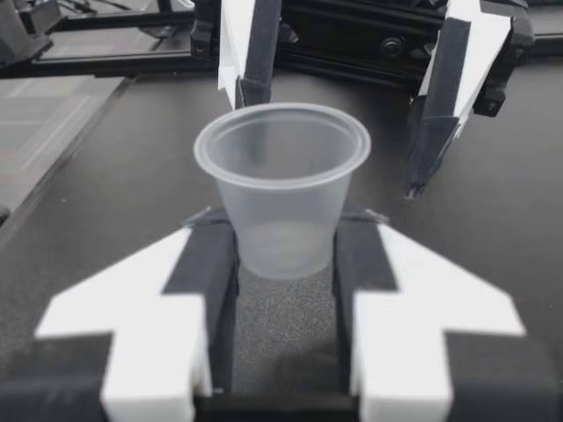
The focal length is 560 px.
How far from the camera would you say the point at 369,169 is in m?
0.46

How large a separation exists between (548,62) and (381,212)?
32.9cm

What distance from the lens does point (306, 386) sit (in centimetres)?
29.1

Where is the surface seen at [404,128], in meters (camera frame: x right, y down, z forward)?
(0.114, -0.082, 0.510)

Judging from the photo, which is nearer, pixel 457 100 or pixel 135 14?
pixel 457 100

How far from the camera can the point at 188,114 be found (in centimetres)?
57.9

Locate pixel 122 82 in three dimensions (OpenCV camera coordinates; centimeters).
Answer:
(-18.9, -16.6, 67.7)

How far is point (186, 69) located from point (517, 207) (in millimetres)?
435

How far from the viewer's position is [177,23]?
821 millimetres

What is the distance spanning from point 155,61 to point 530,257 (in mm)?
500

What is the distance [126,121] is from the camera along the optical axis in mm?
580

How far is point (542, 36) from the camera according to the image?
590mm

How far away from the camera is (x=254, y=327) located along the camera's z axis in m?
0.33

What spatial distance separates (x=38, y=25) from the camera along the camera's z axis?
0.78m

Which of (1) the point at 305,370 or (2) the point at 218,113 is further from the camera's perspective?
(2) the point at 218,113

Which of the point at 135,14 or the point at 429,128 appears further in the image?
the point at 135,14

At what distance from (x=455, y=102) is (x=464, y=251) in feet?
0.61

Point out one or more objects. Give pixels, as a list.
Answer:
- cup (281,188)
